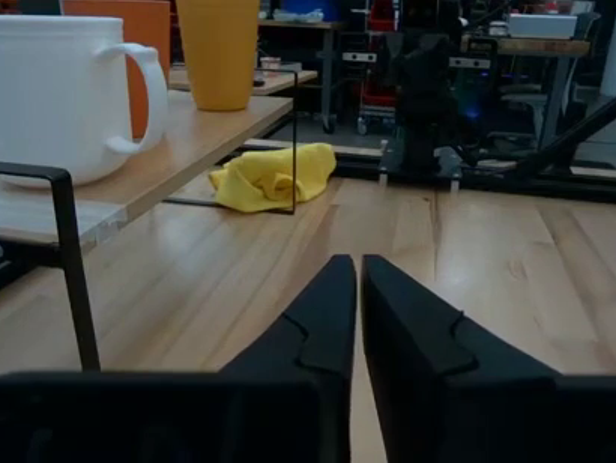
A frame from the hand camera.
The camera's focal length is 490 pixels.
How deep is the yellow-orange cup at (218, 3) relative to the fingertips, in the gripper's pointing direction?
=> 0.400m
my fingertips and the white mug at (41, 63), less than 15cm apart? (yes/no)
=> no
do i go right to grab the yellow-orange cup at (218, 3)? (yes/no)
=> no
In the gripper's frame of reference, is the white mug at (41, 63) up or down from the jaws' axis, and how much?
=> up 0.036m
